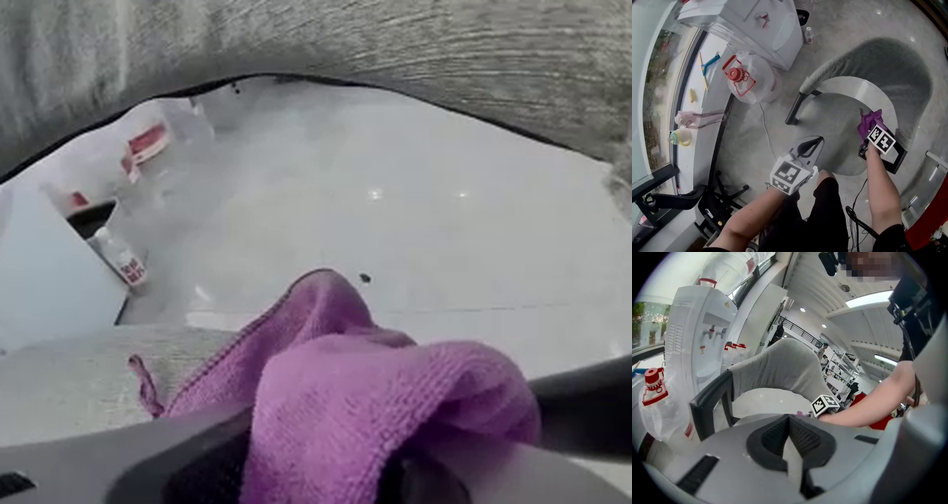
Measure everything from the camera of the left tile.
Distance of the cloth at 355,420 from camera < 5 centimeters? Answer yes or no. no
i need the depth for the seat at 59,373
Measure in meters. 0.140 meters
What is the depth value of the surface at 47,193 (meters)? 0.670 meters
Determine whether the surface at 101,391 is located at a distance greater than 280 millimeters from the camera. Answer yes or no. no
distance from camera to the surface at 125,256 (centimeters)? 65.9 centimeters
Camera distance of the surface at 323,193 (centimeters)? 93.8 centimeters
